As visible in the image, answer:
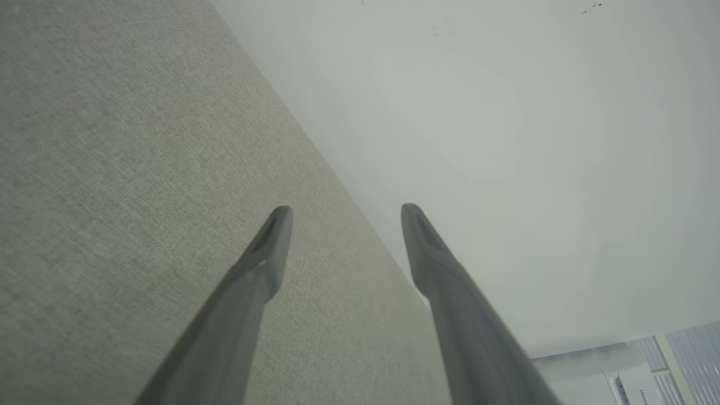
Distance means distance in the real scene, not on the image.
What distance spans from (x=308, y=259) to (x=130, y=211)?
6.63 inches

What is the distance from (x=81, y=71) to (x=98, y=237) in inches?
4.34

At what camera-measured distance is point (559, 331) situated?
99.2 cm

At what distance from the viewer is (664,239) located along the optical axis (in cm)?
73.4

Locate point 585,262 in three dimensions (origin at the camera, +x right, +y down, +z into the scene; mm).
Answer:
(683, 209, 803)

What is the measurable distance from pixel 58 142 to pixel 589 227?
99.7 centimetres

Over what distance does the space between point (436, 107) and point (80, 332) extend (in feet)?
1.991

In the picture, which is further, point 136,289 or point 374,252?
point 374,252

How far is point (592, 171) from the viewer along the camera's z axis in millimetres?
644

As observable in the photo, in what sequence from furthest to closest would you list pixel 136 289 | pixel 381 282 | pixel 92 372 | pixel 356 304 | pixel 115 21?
pixel 381 282, pixel 356 304, pixel 115 21, pixel 136 289, pixel 92 372

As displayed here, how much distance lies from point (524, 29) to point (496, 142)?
22.5 cm

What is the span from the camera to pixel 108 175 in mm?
160

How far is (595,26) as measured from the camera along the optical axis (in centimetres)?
48.7

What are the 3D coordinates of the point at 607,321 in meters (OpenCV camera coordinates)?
(0.895, 0.461, 0.943)

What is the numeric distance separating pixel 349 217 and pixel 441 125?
321 millimetres

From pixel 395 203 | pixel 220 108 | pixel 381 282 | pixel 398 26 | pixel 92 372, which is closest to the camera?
pixel 92 372

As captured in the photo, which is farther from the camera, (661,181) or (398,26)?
(661,181)

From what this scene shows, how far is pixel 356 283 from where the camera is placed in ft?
1.208

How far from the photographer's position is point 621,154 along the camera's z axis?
616 millimetres

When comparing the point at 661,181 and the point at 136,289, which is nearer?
the point at 136,289

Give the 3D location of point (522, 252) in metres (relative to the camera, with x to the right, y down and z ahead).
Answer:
(0.477, 0.171, 0.794)

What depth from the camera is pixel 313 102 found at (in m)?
0.599

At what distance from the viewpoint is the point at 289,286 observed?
0.840 ft
